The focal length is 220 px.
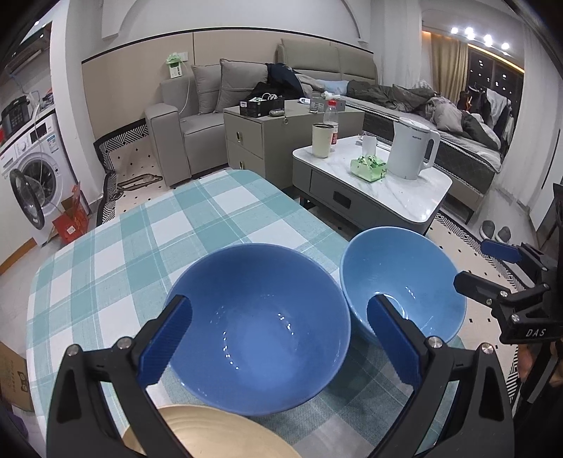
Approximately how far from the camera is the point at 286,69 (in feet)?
4.529

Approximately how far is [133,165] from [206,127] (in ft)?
3.293

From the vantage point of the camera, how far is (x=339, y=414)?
0.558 ft

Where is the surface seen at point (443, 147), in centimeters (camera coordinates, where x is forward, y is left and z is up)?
(106.1, -110.8, 58.9)

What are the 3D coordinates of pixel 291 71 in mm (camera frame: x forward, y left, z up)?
(1392, -96, 1324)

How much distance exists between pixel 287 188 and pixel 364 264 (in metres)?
0.955

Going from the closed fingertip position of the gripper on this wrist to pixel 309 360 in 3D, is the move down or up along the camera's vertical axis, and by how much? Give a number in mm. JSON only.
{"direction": "down", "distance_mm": 92}

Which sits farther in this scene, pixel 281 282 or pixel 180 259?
pixel 180 259

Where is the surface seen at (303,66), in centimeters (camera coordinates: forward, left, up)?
(186.2, -26.5, 186.0)

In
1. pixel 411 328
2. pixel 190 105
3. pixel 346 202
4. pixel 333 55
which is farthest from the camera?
pixel 333 55

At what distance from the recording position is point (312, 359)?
186mm

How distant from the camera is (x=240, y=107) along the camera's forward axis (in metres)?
0.848

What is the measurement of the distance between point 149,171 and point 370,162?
170.5 centimetres

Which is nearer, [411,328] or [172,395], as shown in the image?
[411,328]

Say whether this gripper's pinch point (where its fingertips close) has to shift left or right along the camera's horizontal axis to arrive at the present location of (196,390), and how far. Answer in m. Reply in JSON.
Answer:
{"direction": "left", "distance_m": 0.067}

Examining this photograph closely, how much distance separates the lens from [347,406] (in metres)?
0.177

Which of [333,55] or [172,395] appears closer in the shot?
[172,395]

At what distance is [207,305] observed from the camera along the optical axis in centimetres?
21.3

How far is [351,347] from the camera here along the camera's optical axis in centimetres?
23.1

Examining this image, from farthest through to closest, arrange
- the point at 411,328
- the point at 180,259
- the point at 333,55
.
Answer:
the point at 333,55 → the point at 180,259 → the point at 411,328

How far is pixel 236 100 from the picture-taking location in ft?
4.728

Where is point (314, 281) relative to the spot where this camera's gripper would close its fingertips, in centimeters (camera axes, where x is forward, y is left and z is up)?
(8.4, -3.5, -1.3)

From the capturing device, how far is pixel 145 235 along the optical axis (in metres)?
0.373

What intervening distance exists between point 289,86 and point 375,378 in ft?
5.776

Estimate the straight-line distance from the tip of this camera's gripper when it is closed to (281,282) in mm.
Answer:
105

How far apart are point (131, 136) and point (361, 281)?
2102mm

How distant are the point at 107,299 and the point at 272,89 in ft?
5.664
